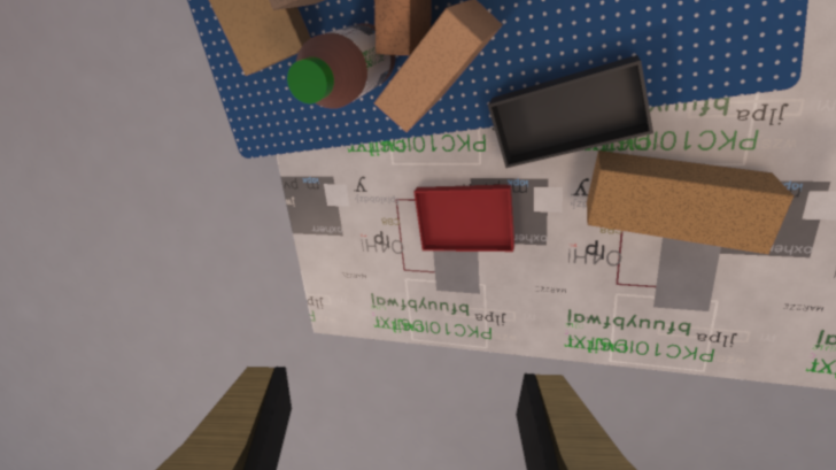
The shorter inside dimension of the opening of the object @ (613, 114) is 5.2 cm.
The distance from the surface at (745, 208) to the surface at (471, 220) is 22.2 cm.
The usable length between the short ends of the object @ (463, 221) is 8.7 cm.
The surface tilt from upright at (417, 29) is 0°.
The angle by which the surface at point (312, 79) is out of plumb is 90°.
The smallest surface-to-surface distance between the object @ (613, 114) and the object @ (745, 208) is 1.2 cm.
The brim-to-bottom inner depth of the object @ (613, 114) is 2.5 cm.
